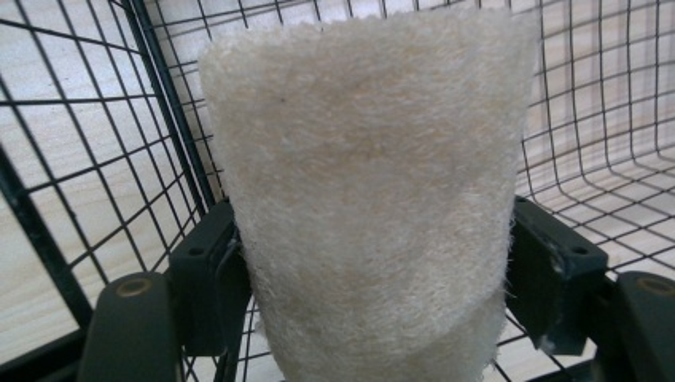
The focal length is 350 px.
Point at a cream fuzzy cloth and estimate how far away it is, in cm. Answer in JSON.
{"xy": [366, 107], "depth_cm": 4.9}
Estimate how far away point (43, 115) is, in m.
0.118
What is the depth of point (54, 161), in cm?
12.3
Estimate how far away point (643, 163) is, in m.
0.168
